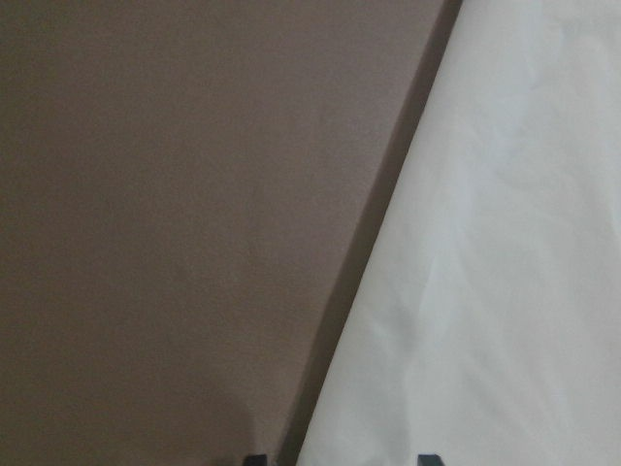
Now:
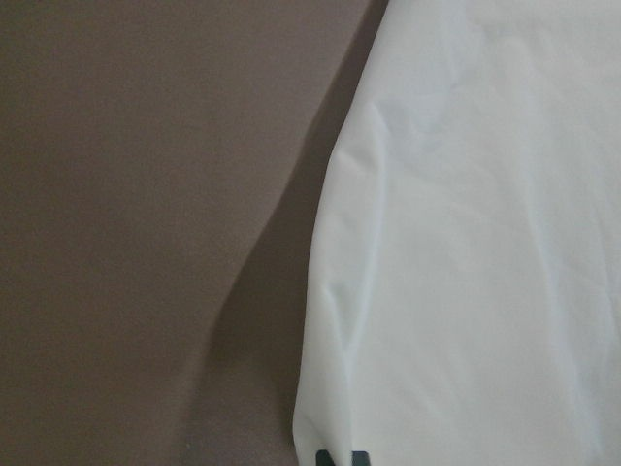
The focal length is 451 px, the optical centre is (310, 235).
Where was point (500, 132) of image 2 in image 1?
[583, 135]
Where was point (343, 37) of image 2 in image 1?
[419, 37]
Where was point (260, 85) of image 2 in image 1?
[338, 89]
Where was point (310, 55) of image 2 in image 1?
[388, 57]
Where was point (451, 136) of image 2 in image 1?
[534, 139]
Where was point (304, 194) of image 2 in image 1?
[385, 203]
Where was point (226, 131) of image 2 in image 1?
[305, 138]
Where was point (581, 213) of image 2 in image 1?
out of view
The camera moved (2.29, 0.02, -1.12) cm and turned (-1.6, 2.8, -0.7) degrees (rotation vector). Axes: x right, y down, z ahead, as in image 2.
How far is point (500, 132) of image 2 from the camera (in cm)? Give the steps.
Match in image 1: (583, 135)
Lens distortion: small
With the camera's turn undone = (583, 135) rotated by (1.6, -2.8, 0.7) degrees = (557, 128)
Disparity in x = 557 - 500 = 57 px
Pixels from centre = 557 - 310 = 247 px
Depth = (focal length * move right - pixels from centre * move ahead) / disparity = (451 * 2.29 - 247 * (-1.12)) / 57 = (1032.79 - (-276.64)) / 57 = 1309.43 / 57 = 23.0 cm
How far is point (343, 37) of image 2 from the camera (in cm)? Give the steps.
Match in image 1: (419, 37)
Lens distortion: small
With the camera's turn undone = (419, 37) rotated by (1.6, -2.8, 0.7) degrees = (400, 25)
Disparity in x = 400 - 343 = 57 px
Pixels from centre = 400 - 310 = 90 px
Depth = (focal length * move right - pixels from centre * move ahead) / disparity = (451 * 2.29 - 90 * (-1.12)) / 57 = (1032.79 - (-100.8)) / 57 = 1133.59 / 57 = 19.9 cm
